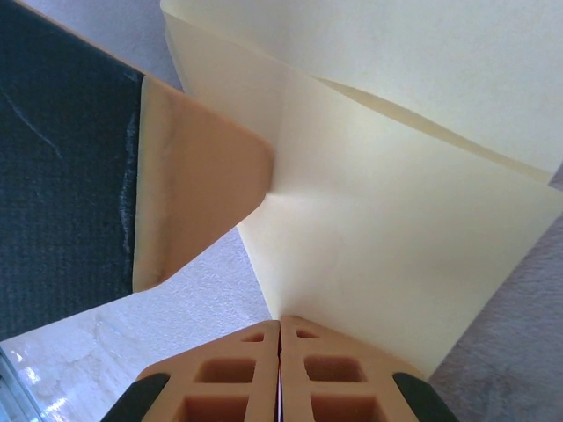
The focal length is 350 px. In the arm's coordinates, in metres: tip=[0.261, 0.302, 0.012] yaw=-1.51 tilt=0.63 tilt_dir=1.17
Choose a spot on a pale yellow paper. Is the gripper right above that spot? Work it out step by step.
Pale yellow paper: at (385, 233)
Going straight down, the gripper lands at: (285, 330)
Error right in the image ≈ 0.026 m
Error up in the image ≈ 0.031 m
Image right, in the arm's axes = (cos(yaw), sin(yaw)) = (cos(-1.51), sin(-1.51)) = (0.061, -0.998)
Image up, in the arm's axes = (-sin(yaw), cos(yaw)) = (0.998, 0.061)
Move = error right × image right + error up × image up = 0.026 × (0.061, -0.998) + 0.031 × (0.998, 0.061) = (0.033, -0.024) m
New position = tip + move = (0.261, 0.302) + (0.033, -0.024) = (0.294, 0.278) m
Distance to move = √(0.033² + (-0.024)²) = 0.041 m
Lined up (within 0.02 m)? 0.041 ≥ 0.02, so no
